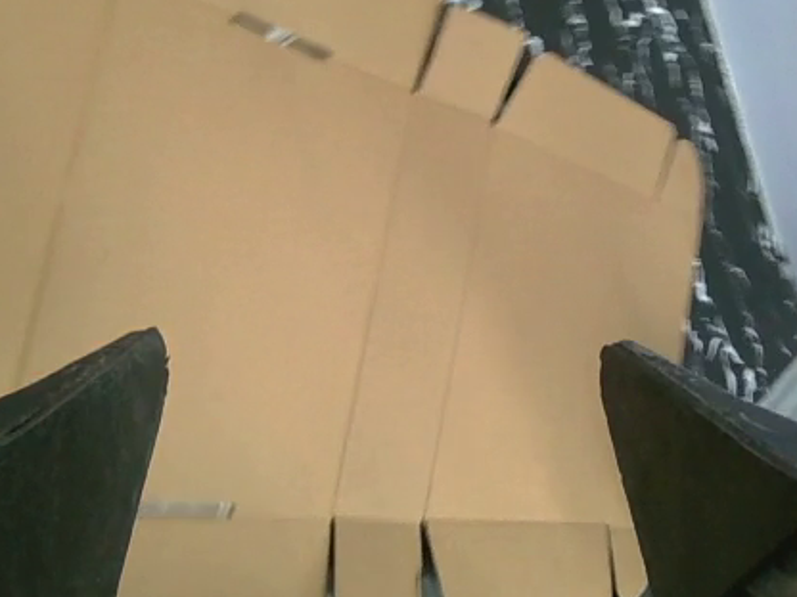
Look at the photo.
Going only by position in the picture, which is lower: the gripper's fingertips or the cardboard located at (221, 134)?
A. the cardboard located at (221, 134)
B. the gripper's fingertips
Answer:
B.
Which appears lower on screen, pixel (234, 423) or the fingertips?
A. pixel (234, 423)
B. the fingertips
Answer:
A.
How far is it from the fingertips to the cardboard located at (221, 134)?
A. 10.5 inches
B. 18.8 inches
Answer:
A.
